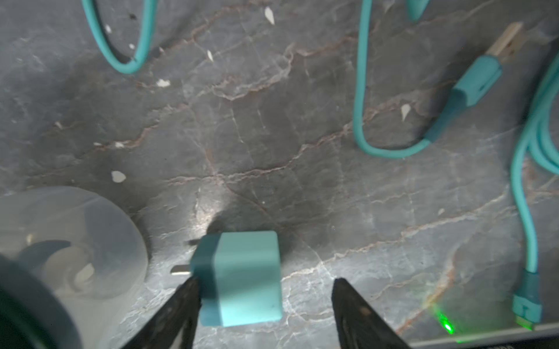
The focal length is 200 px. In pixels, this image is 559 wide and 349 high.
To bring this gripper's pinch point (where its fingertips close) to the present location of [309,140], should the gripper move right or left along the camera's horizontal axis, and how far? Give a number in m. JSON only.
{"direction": "right", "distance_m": 0.021}

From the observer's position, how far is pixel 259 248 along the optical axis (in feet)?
0.333

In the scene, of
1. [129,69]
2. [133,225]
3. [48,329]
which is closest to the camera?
[48,329]

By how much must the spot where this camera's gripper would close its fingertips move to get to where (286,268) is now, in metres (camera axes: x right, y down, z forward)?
(0.011, 0.006, 0.033)

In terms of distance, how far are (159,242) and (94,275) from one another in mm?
34

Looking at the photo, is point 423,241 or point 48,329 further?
point 423,241

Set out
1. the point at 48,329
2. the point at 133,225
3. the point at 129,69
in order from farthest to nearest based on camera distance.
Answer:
1. the point at 133,225
2. the point at 129,69
3. the point at 48,329

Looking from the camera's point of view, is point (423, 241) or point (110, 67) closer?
point (110, 67)

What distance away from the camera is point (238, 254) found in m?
0.098

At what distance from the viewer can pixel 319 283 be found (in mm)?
132

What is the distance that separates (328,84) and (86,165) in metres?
0.138

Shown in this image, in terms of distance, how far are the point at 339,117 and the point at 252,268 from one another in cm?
8.4

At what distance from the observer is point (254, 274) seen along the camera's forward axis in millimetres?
96

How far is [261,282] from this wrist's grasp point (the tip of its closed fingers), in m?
0.005

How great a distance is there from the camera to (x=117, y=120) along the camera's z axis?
0.337 ft

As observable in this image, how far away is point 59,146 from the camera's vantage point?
0.106 metres

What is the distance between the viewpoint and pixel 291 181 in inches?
4.41

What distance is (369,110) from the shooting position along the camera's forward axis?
0.102 metres

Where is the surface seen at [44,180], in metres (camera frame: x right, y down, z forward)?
(-0.128, 0.003, 0.112)

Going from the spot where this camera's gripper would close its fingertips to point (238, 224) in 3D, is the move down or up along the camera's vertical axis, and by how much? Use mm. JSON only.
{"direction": "up", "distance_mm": 23}

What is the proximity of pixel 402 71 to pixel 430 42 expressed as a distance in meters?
0.016

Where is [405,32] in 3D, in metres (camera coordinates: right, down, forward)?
(0.064, -0.063, 0.092)

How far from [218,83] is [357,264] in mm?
132

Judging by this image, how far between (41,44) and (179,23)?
6.8 cm

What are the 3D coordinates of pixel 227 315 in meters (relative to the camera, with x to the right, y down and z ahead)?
(-0.021, 0.065, 0.097)

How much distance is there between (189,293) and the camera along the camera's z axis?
8.1 centimetres
